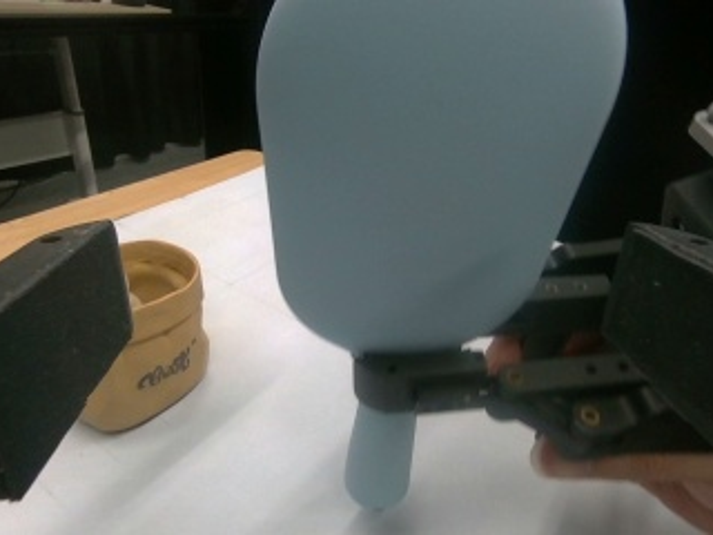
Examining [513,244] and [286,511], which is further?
[286,511]

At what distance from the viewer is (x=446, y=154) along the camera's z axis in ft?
0.345

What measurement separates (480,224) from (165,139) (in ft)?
7.924

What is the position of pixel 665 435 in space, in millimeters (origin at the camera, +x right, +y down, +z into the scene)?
(86, 47, 136)

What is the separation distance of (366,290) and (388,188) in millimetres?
30

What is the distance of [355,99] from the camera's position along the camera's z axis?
3.95 inches

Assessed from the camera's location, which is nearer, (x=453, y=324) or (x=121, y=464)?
(x=453, y=324)

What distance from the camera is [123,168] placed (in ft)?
7.027

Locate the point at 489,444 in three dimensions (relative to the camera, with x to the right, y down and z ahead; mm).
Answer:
(78, 105, 288)

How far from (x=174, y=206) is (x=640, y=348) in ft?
1.564

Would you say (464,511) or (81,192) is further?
(81,192)

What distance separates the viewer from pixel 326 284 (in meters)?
0.128

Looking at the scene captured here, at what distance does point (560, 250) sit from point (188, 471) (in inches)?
8.19

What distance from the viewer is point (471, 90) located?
0.099m

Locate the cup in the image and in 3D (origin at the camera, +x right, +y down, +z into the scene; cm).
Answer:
[148, 333], at (-10.5, 3.3, 24.0)

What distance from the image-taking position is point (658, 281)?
72mm

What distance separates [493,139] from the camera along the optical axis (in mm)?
104

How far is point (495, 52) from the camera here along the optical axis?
0.096 metres
